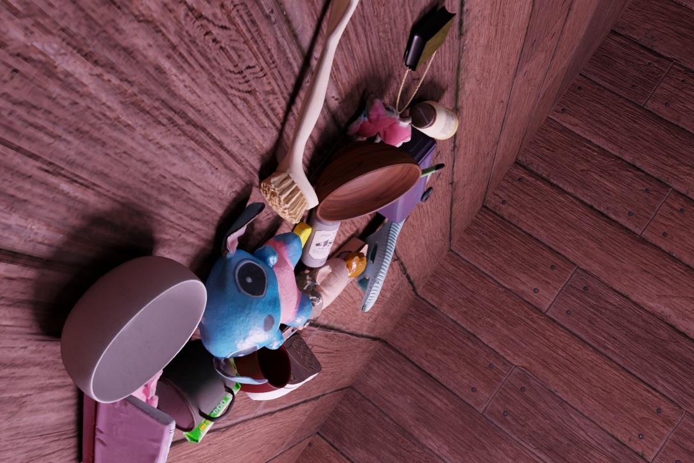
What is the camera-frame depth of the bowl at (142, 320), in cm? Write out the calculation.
Opposite edges: (187, 268), (73, 381)
Real size across the line of sight ≈ 14.0 cm
Apparent size = √((187 − 73)² + (381 − 268)²) = 161 px
Focal length ≈ 590 px
Depth = focal length × real size / apparent size = 590 × 14.0 / 161 = 51.3 cm
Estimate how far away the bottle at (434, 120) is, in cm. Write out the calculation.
Opposite edges: (410, 107), (455, 132)
Real size across the line of sight ≈ 8.7 cm
Apparent size = √((455 − 410)² + (132 − 107)²) = 51 px
Depth = focal length × real size / apparent size = 590 × 8.7 / 51 = 100.6 cm
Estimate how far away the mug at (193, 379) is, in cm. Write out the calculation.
Opposite edges: (158, 409), (213, 356)
Real size across the line of sight ≈ 9.3 cm
Apparent size = √((213 − 158)² + (409 − 356)²) = 76 px
Depth = focal length × real size / apparent size = 590 × 9.3 / 76 = 72.2 cm
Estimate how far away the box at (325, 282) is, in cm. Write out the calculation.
Opposite edges: (367, 245), (282, 332)
Real size across the line of sight ≈ 22.9 cm
Apparent size = √((367 − 282)² + (332 − 245)²) = 122 px
Depth = focal length × real size / apparent size = 590 × 22.9 / 122 = 110.7 cm
